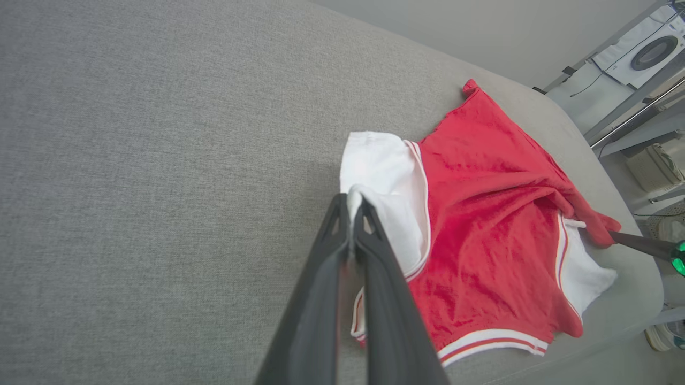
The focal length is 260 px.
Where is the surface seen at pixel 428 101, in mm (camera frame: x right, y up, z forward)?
(115, 108, 342)

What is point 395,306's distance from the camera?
6.2 centimetres

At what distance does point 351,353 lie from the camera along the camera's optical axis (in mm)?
186

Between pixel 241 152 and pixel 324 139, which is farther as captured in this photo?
pixel 324 139

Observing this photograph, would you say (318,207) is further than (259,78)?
No

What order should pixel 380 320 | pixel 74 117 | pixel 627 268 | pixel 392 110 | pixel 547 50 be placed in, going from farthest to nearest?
pixel 547 50 → pixel 627 268 → pixel 392 110 → pixel 74 117 → pixel 380 320

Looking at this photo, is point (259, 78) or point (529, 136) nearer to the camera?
point (259, 78)

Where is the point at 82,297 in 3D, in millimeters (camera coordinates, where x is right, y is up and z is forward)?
(-146, -64, 139)

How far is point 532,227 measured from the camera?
0.31 metres

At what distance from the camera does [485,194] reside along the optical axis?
0.29m

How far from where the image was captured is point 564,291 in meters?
0.29

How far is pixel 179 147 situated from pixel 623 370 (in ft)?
1.80

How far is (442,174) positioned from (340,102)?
134 millimetres

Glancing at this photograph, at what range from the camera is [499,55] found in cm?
70.1

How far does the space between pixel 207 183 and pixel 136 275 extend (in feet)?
0.23

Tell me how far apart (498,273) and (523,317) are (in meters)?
0.05

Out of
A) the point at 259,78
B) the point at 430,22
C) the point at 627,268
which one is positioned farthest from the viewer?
the point at 430,22

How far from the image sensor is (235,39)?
261mm

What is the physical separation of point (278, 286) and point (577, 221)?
1.353ft

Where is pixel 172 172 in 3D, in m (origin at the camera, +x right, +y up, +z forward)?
(-0.119, 0.008, 0.182)

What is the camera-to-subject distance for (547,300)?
27.4 cm

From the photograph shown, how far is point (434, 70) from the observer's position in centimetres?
40.3

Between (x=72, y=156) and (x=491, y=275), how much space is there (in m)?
0.35
